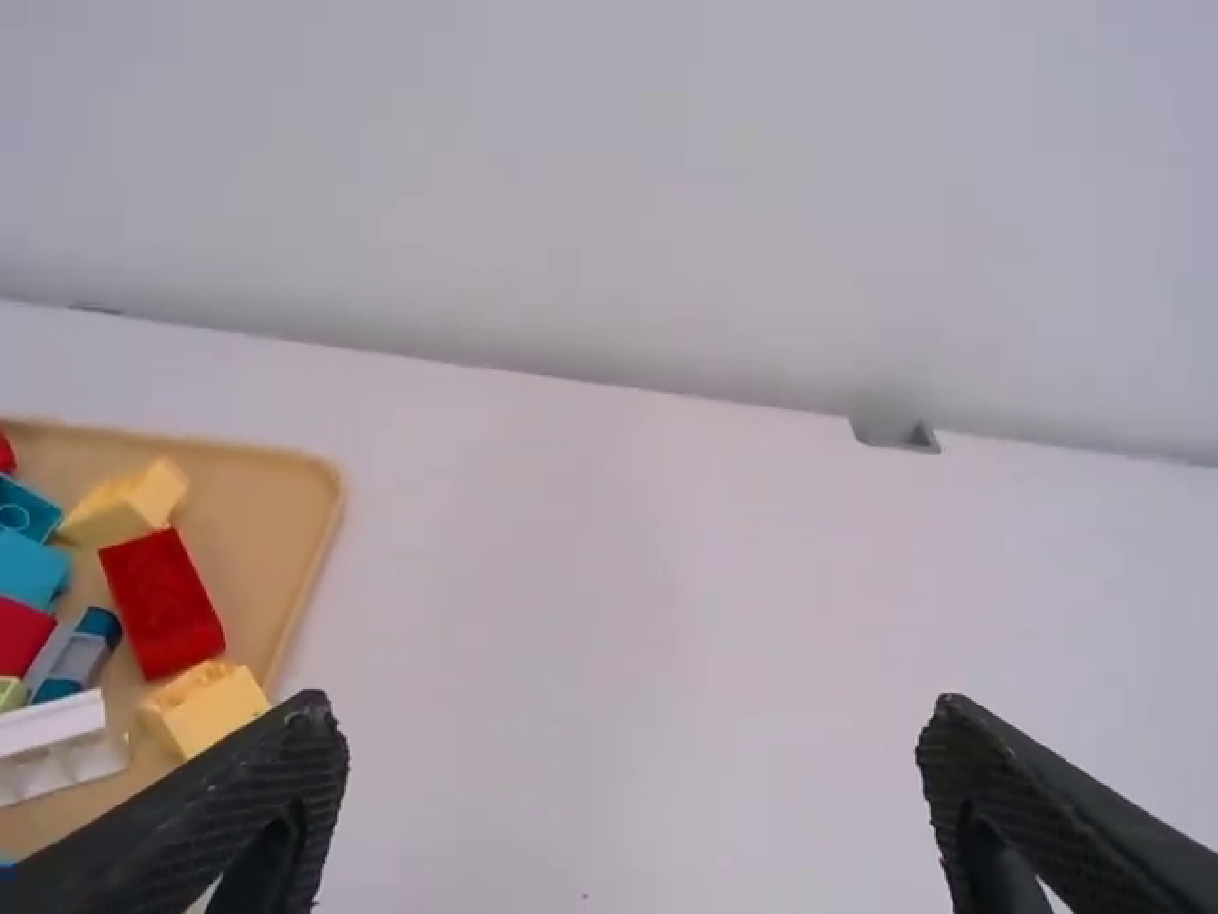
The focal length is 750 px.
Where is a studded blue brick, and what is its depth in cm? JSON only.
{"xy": [35, 572], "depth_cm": 31.6}
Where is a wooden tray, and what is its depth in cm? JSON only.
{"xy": [255, 518], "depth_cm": 38.4}
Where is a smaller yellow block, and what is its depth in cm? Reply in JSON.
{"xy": [214, 699], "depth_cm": 27.1}
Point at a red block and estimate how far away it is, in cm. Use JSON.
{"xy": [172, 619], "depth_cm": 30.8}
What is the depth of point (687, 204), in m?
0.480
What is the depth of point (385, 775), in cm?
29.9
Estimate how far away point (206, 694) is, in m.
0.270
